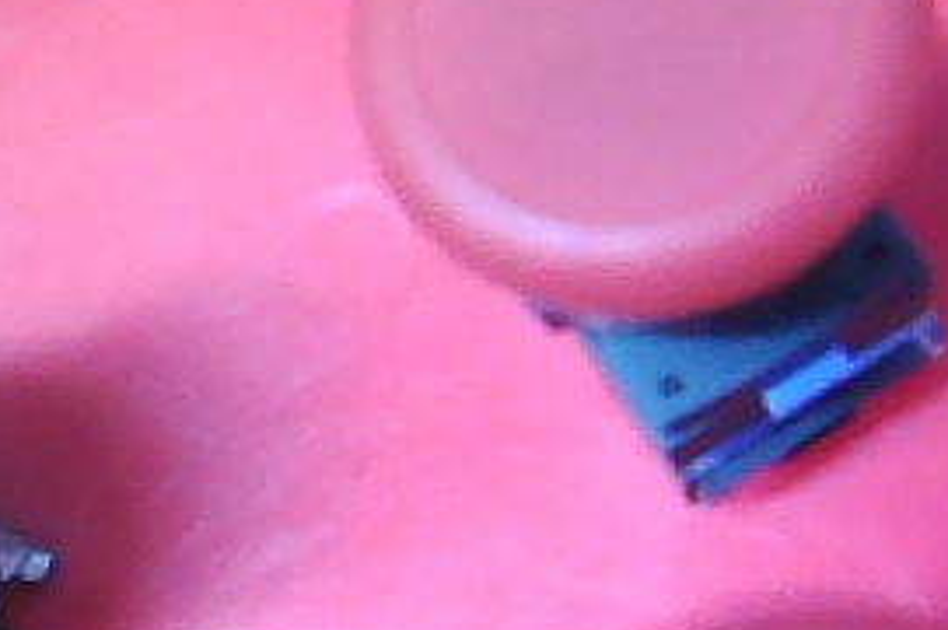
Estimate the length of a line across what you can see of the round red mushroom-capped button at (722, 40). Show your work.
True size ≈ 3.7 cm
Edge pixels: (355, 40), (928, 40)
Apparent size = 928 - 355 = 573 px
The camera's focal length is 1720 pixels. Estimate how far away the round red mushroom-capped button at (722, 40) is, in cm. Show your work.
Depth = focal length * true size / apparent size = 1720 * 3.7 / 573 = 11.1 cm
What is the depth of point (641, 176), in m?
0.109
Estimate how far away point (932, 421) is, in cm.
18.1
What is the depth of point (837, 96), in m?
0.109
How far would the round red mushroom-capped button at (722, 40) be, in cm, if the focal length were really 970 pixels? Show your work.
Depth = focal length * true size / apparent size = 970 * 3.7 / 573 = 6.3 cm
